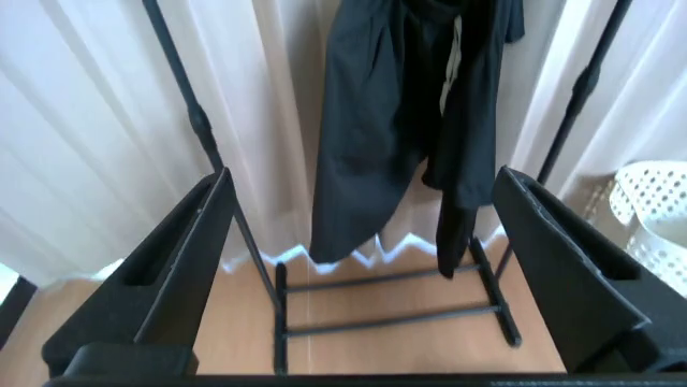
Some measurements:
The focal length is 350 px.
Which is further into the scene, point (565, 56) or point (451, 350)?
point (451, 350)
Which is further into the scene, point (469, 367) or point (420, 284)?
point (420, 284)
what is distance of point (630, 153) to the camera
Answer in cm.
108.0
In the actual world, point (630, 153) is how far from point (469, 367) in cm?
83.5
